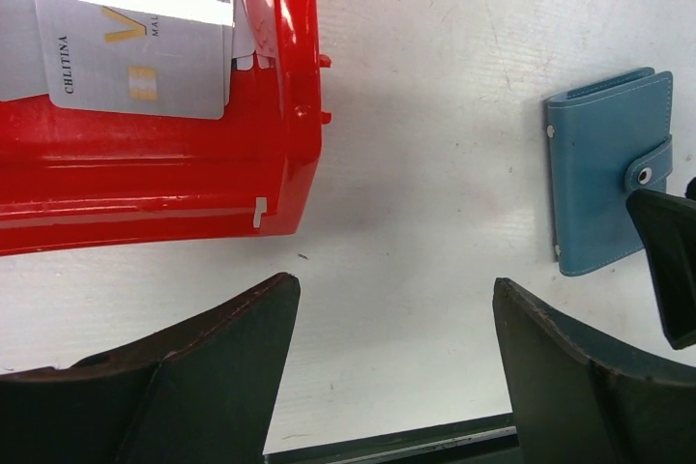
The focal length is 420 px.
Sliding the camera sideways to centre the blue card holder near 607,116, which way should it move, right or left?
a: left
b: right
=> b
Which thirds line would the red three-compartment plastic tray near 118,178 have to cross the centre of the frame to reach: left or right?
a: right
b: left
=> a
